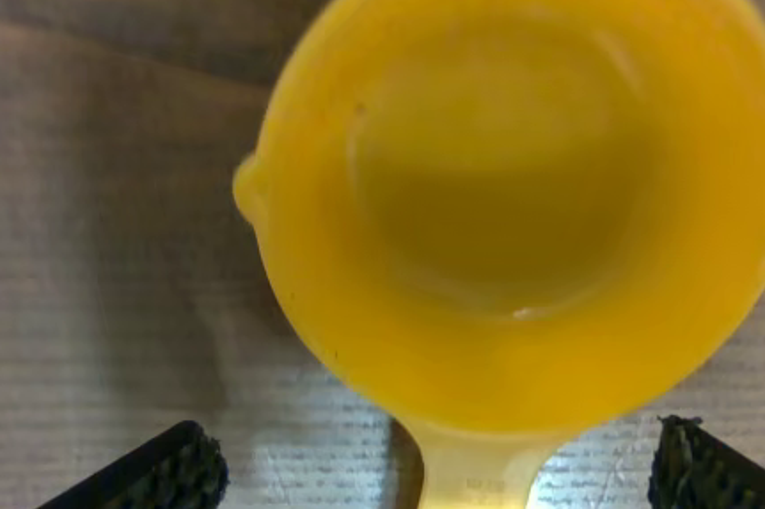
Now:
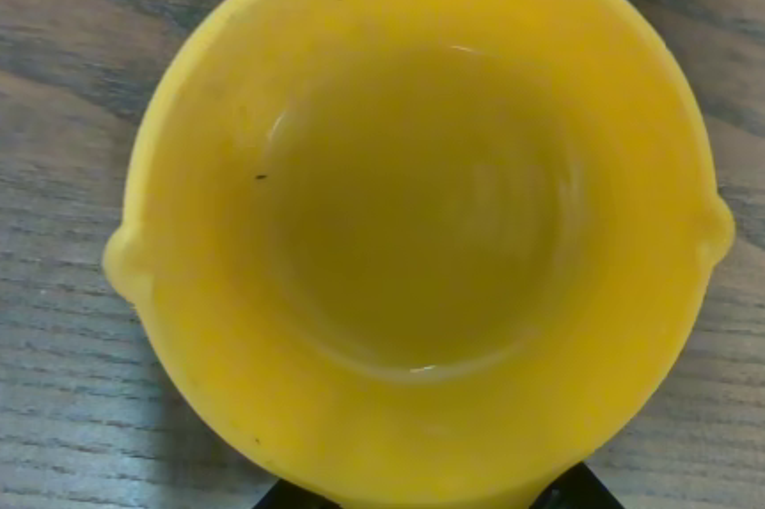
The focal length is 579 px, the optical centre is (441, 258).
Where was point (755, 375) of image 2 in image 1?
out of view
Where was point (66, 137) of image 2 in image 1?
[72, 75]
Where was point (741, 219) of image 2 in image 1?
hidden
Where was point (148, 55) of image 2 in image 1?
out of view
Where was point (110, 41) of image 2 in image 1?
out of view
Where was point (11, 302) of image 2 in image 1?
[57, 237]
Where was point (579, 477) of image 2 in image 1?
on the gripper
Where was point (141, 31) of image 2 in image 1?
out of view
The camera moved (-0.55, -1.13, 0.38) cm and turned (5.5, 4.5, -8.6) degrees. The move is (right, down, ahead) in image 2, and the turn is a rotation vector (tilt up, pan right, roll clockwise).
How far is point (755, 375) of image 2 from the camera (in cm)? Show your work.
Match in image 1: out of view, so can't triangulate
Estimated depth ≈ 10.6 cm
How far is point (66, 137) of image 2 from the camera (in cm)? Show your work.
Match in image 1: (72, 75)
Lens distortion: small
With the camera's turn undone = (72, 75) rotated by (-5.5, -4.5, 8.6) degrees = (46, 69)
Disparity in y = 69 - 137 = -68 px
Pixels from centre = 69 - 258 = -189 px
Depth = (focal length * move down - pixels from centre * move ahead) / disparity = (579 * (-1.13) - (-189) * 0.38) / (-68) = (-654.27 - (-71.82)) / (-68) = -582.45 / (-68) = 8.6 cm
